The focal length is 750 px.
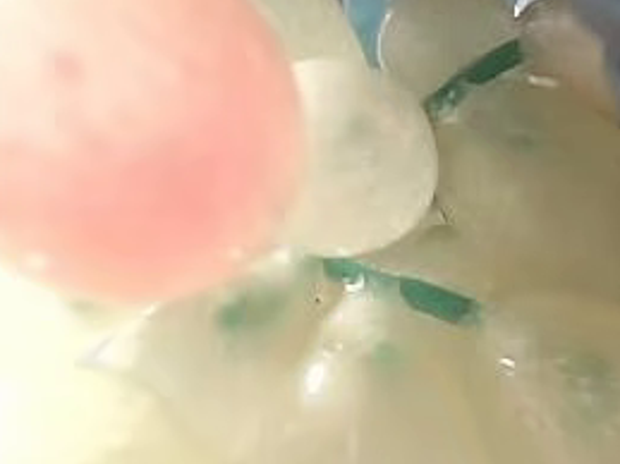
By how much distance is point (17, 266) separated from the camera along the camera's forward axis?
0.082m

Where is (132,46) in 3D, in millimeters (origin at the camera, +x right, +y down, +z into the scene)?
(-17, -18, 77)

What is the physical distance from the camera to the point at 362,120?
8.8cm

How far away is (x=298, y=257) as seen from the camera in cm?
9.1

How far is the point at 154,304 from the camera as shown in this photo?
0.286ft

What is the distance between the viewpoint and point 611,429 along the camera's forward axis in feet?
0.242

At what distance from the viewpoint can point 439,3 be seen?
0.110 meters

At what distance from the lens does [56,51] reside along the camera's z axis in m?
0.075

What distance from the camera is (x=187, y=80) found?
0.259ft

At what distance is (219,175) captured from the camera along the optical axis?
8.1cm
